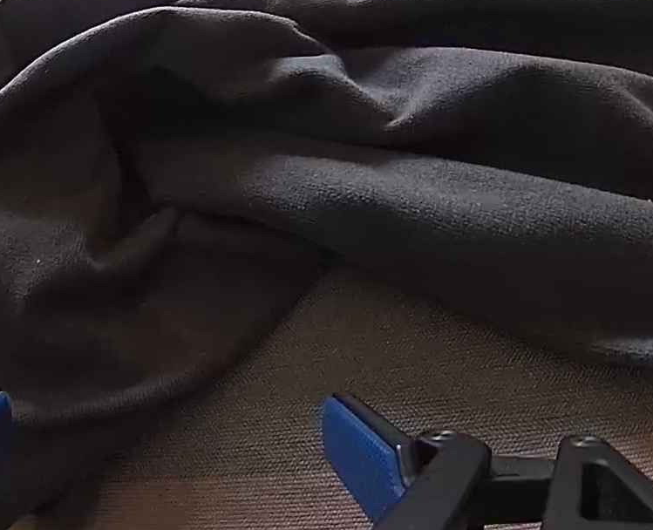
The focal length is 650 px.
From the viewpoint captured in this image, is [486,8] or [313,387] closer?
[313,387]

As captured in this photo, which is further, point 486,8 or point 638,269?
point 486,8

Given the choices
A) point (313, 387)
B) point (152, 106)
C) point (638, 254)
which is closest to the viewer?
point (638, 254)

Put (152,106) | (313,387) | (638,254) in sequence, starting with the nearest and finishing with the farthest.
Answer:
(638,254)
(313,387)
(152,106)

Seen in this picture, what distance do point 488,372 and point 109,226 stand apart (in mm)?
134

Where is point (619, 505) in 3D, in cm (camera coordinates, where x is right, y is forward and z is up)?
(4.3, 8.1, -3.3)

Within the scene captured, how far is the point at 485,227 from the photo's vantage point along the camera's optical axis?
0.604 feet

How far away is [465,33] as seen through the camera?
9.50 inches

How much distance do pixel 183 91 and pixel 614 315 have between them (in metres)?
0.17

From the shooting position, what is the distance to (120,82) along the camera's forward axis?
0.23m

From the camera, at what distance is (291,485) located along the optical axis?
0.615ft

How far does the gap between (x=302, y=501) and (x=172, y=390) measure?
0.05m

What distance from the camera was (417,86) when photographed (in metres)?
0.23

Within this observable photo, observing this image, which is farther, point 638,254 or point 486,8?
point 486,8

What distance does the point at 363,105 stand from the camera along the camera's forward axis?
219 mm

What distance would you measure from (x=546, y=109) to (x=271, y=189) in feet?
0.31

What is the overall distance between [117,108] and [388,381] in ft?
0.46

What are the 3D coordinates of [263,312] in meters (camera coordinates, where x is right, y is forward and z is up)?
(-0.021, 0.215, -0.016)

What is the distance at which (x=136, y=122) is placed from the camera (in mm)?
236

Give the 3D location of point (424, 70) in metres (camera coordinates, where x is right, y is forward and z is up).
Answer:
(0.038, 0.228, 0.070)

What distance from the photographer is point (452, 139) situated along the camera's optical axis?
214mm

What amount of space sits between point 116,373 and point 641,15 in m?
0.23

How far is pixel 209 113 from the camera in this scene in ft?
0.77
